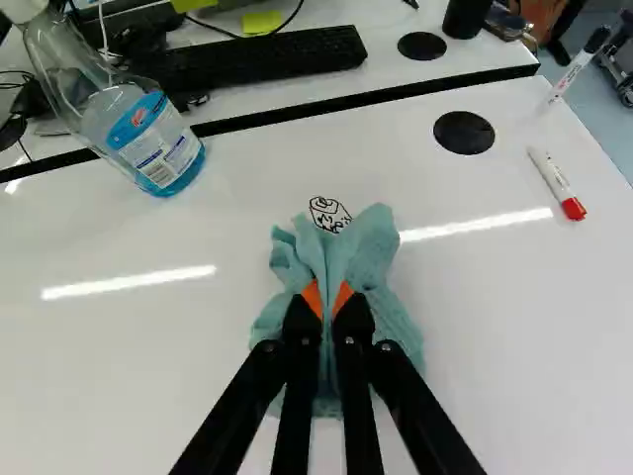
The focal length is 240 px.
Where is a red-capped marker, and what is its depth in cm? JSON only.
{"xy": [548, 168], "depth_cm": 31.0}
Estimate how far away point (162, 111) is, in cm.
28.5
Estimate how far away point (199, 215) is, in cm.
34.0
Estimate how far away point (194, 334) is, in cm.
27.8
